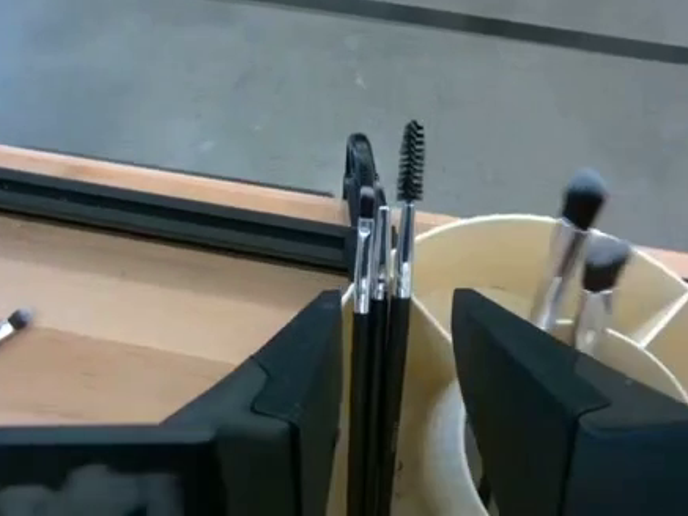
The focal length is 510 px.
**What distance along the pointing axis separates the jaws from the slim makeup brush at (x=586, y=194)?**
0.2 inches

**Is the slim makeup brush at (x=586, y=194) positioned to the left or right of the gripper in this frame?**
right

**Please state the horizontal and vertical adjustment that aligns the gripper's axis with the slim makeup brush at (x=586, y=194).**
1.4 inches to the right; 1.0 inches up

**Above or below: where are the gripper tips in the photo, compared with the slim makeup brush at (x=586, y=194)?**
below

